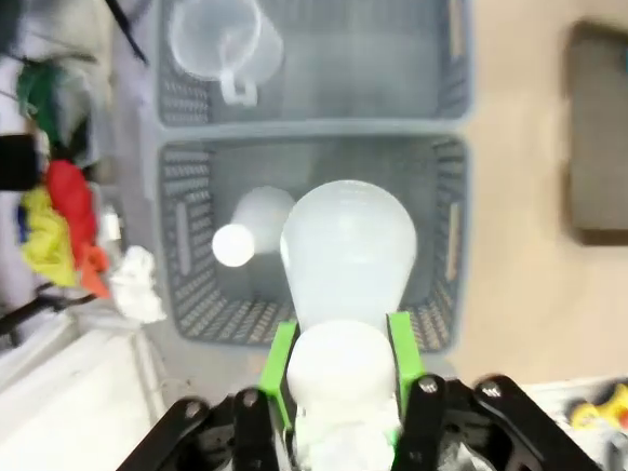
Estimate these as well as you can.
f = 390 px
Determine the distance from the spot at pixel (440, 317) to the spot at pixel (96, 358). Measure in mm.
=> Roughly 1503 mm.
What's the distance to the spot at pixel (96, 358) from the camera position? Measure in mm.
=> It's roughly 1409 mm from the lens.
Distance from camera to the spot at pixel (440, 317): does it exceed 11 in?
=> Yes
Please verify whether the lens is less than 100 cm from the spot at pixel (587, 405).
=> Yes
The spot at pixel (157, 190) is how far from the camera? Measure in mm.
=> Close to 378 mm.
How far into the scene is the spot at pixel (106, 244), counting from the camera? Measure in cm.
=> That's 140.6 cm.
